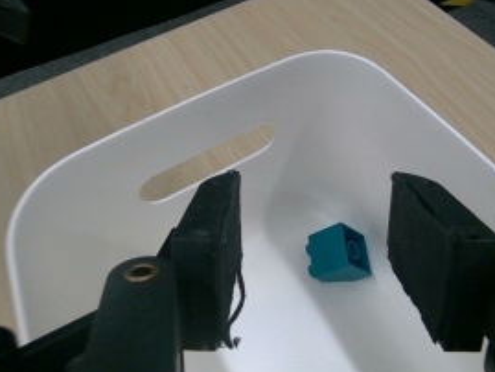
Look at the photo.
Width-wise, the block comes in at 41 millimetres.
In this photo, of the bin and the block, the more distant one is the block.
